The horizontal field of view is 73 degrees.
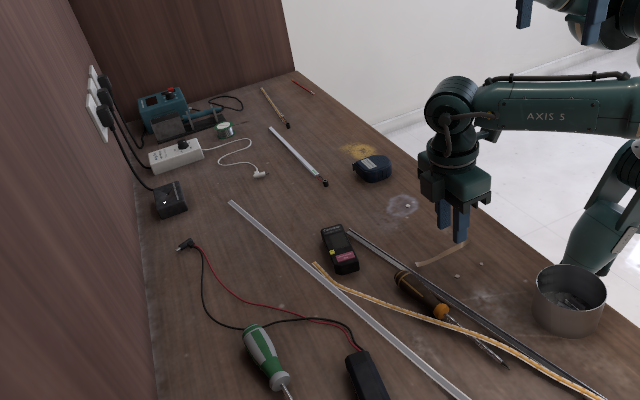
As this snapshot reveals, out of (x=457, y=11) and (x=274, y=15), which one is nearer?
(x=274, y=15)

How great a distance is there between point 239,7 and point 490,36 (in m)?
2.194

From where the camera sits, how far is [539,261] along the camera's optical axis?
0.672m

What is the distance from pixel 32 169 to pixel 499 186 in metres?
2.280

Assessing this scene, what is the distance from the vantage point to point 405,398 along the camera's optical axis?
534 millimetres

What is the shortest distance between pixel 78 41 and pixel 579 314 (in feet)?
3.958

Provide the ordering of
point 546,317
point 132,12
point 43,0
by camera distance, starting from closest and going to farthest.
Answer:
1. point 546,317
2. point 43,0
3. point 132,12

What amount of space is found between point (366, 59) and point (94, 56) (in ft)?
5.758

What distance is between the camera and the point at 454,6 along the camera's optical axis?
2742mm

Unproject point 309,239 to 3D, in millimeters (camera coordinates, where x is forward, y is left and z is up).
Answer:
(801, 19, -72)

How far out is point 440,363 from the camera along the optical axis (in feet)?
1.848

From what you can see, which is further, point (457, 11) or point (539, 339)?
point (457, 11)

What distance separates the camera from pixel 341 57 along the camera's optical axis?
261.4 cm

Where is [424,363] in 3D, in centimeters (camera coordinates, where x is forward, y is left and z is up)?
(56.1, -13.4, -21.0)

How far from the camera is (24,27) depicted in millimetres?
644

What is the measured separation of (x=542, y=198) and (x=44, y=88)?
2.212m

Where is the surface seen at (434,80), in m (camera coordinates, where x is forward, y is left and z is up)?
(2.964, -0.778, 0.812)

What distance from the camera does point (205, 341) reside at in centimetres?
65.3

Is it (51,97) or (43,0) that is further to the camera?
(43,0)

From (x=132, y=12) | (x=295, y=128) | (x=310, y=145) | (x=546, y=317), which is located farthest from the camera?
(x=132, y=12)

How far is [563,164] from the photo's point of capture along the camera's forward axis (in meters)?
2.417

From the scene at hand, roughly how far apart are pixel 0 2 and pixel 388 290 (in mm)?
669

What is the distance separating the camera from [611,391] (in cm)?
50.1
